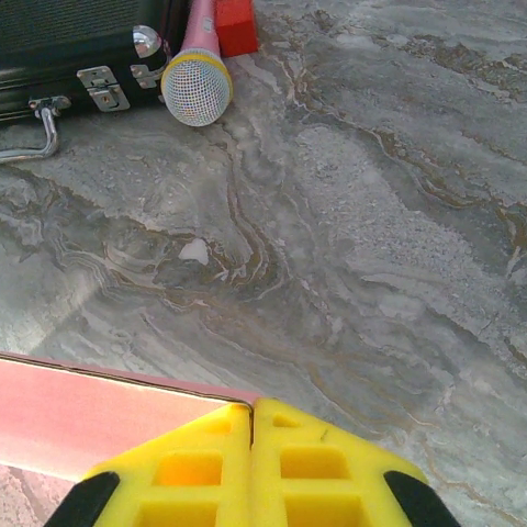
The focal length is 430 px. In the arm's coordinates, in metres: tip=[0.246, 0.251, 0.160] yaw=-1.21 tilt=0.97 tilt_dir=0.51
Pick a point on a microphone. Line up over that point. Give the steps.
Microphone: at (195, 89)
Where the gripper would land: (314, 467)
Gap right in the picture ≈ -0.055 m
Gap up in the picture ≈ 0.239 m
Picture right, in the arm's axes = (cos(yaw), sin(yaw)) = (cos(-1.21), sin(-1.21)) = (0.353, -0.936)
Picture up, in the arm's axes = (-sin(yaw), cos(yaw)) = (0.936, 0.353)
Move = gap right × picture right + gap up × picture up = -0.055 × (0.353, -0.936) + 0.239 × (0.936, 0.353) = (0.204, 0.136) m
Target = tip + move = (0.246, 0.251) + (0.204, 0.136) = (0.450, 0.387) m
Distance to move = √(0.204² + 0.136²) = 0.245 m
Lined up already (within 0.02 m)? 0.245 ≥ 0.02, so no
